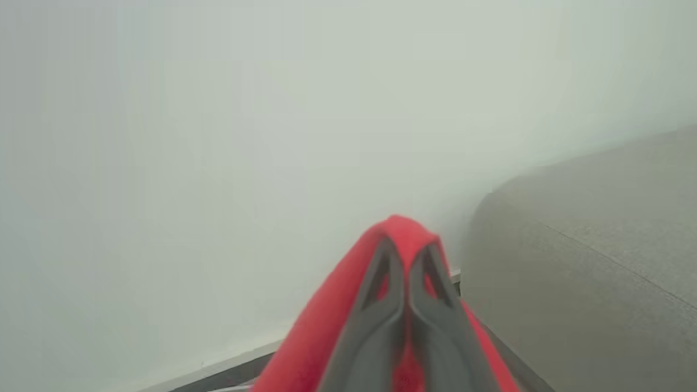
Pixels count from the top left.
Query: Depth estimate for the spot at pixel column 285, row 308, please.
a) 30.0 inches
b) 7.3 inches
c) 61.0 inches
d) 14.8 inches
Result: a
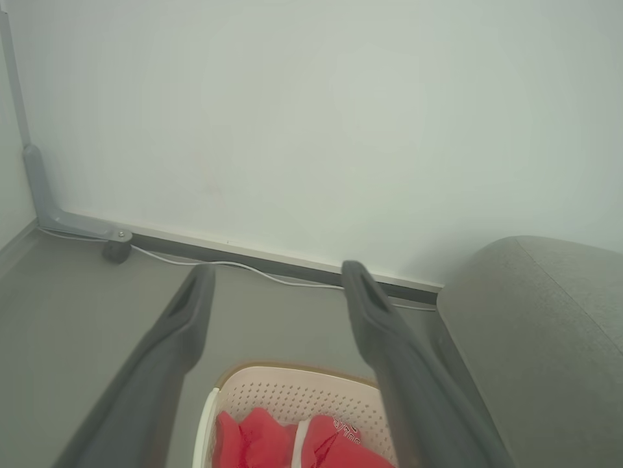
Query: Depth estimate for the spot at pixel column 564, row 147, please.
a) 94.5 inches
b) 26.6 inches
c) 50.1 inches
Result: b
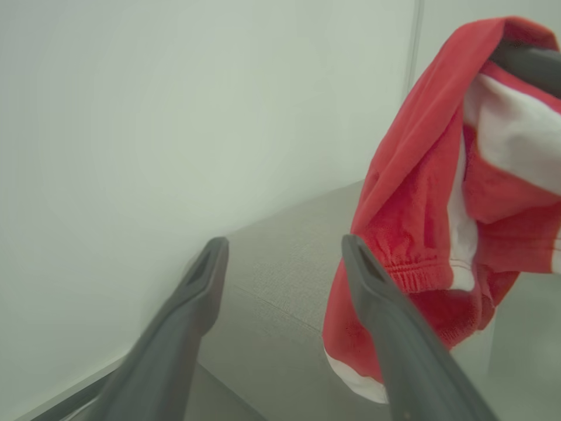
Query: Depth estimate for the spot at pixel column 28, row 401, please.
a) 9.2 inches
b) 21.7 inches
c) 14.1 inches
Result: b
